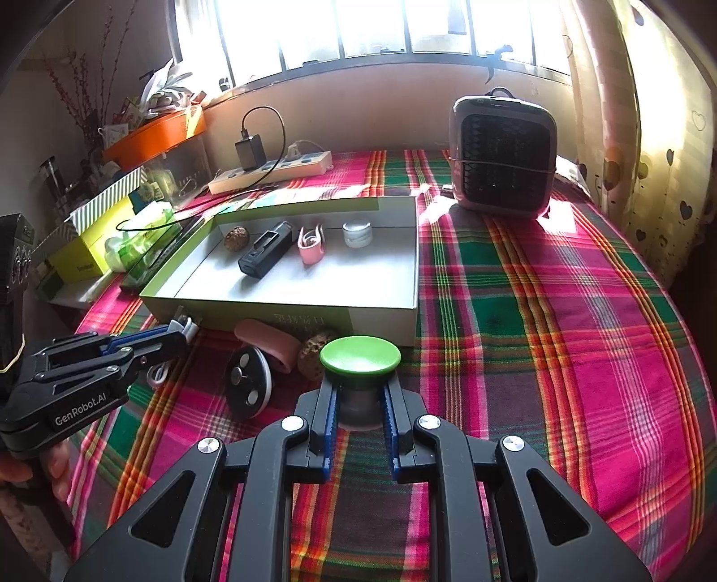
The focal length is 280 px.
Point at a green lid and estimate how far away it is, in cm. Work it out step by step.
Position in the image: (354, 354)
Edges: (320, 355), (400, 355)
Span in the image = 400 − 320 = 80 px
Physical span ≈ 3.2 cm
Distance from the camera = focal length × physical span / span in the image = 280 × 3.2 / 80 = 11.2 cm
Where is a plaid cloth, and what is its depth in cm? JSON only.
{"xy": [551, 338], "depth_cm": 15.6}
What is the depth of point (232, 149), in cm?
58.1
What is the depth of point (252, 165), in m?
0.465
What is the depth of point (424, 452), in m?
0.068
